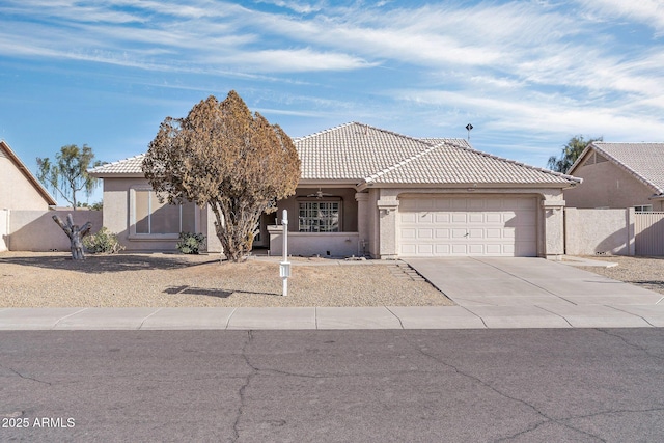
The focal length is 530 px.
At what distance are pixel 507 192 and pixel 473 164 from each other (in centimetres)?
205

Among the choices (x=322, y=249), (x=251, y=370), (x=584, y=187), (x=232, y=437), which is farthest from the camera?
(x=584, y=187)

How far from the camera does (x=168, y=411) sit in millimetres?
5375

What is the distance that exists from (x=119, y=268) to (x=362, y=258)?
8256 millimetres

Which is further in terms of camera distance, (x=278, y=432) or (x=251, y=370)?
(x=251, y=370)

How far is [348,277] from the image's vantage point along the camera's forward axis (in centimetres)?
1528

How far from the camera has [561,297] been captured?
42.1ft

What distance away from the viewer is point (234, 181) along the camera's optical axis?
604 inches

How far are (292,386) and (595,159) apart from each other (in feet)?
101

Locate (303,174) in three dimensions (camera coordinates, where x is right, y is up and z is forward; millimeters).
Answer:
(-1139, 1864, 21266)

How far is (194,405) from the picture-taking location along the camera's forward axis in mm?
5566

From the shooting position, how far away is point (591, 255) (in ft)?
71.2

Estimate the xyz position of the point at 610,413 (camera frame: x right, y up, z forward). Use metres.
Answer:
(2.80, -1.93, 5.35)

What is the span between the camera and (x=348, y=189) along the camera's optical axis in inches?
917

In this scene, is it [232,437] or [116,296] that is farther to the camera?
[116,296]

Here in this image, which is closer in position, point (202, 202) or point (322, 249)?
point (202, 202)

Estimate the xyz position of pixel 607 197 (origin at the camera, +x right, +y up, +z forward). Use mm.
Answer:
(15608, 1352, 30188)

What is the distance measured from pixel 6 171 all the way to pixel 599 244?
2865 centimetres

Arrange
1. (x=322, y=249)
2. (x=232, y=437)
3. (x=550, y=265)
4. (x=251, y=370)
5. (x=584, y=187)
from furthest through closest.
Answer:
(x=584, y=187), (x=322, y=249), (x=550, y=265), (x=251, y=370), (x=232, y=437)

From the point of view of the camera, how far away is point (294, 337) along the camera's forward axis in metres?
8.95

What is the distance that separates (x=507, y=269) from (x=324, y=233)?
7.39 metres

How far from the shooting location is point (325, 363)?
7.24 m

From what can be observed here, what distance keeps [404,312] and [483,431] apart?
6044mm
